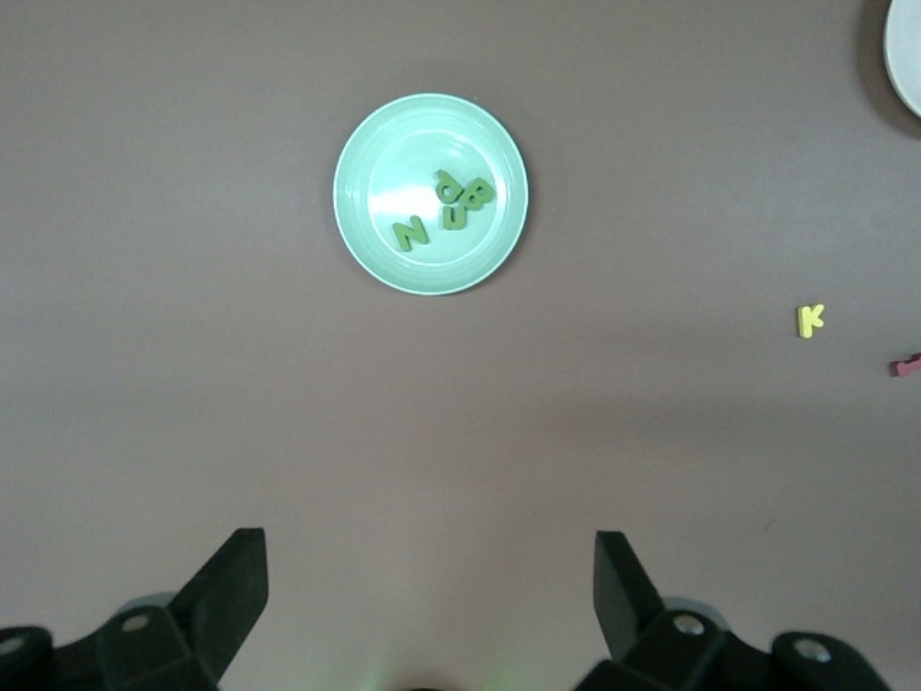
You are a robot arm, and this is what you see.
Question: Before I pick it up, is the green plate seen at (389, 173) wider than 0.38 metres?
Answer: No.

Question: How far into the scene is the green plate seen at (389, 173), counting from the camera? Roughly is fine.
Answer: 0.59 metres.

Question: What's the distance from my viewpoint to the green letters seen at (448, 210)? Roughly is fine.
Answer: 0.59 metres.

